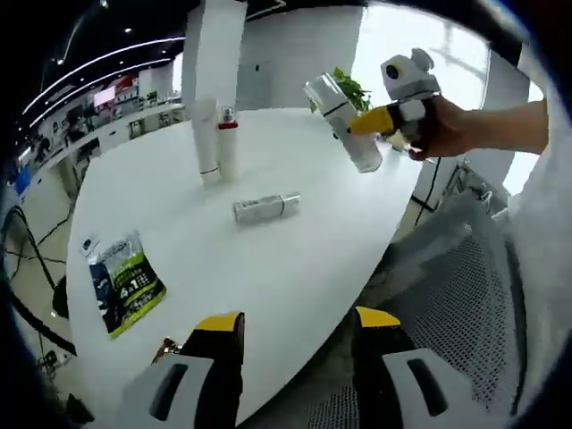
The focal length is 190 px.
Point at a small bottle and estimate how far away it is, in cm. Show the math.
Position in the image: (265, 207)
Endpoints: (265, 196), (270, 221)
Apparent span = √((270 - 265)² + (221 - 196)²) = 25 px
True span ≈ 4.2 cm
Depth = focal length · true span / apparent span = 190 · 4.2 / 25 = 31.9 cm
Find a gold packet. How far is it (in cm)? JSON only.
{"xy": [165, 344], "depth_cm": 13.9}
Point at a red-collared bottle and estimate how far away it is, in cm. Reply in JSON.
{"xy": [227, 147], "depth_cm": 33.5}
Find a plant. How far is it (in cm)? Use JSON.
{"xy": [353, 89], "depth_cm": 85.8}
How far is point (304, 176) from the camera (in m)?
0.441
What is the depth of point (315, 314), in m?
0.205
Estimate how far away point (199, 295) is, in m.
0.196
